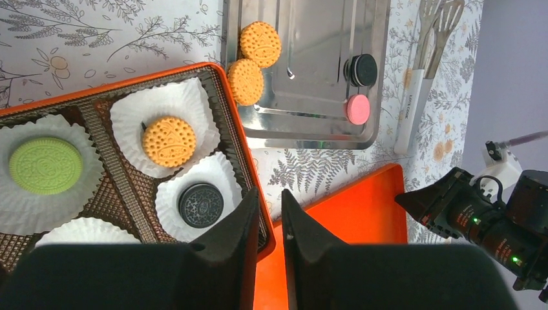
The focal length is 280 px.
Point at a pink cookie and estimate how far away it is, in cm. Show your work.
Pixel: (358, 111)
Opposite edges: (358, 94), (358, 124)
Span in the image = 124 - 94 = 30 px
Physical span ~ 4.3 cm
Distance from the camera = focal length * physical span / span in the image = 280 * 4.3 / 30 = 40.1 cm
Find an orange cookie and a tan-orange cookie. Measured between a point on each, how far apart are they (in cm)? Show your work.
Orange cookie: pixel (246, 81), depth ~ 29.2 cm
Tan-orange cookie: pixel (168, 137), depth ~ 25.6 cm
Difference in the image plane ~ 9.2 cm
Depth difference = 29.2 - 25.6 = 3.6 cm
Straight-line distance = sqrt(difference in the image plane**2 + depth difference**2) = sqrt(9.2**2 + 3.6**2) = 9.9 cm
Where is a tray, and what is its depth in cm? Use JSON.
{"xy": [331, 30], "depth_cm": 37.3}
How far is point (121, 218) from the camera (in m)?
0.25
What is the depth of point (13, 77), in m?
0.21
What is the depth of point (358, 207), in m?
0.44
